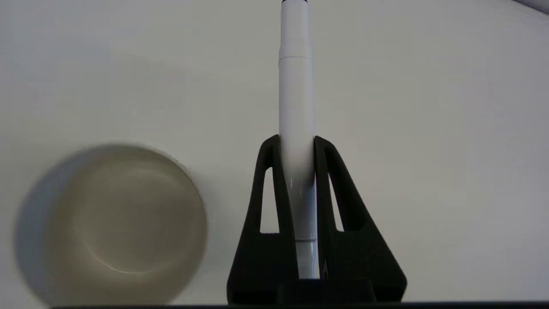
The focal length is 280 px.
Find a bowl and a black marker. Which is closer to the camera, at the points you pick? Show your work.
Bowl: at (115, 222), depth: about 22.1 cm
Black marker: at (296, 103), depth: about 12.2 cm
Depths: 12.2 < 22.1
Closer to the camera: black marker
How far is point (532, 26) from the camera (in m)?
0.349
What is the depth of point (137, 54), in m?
0.243
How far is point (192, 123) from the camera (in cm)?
24.8
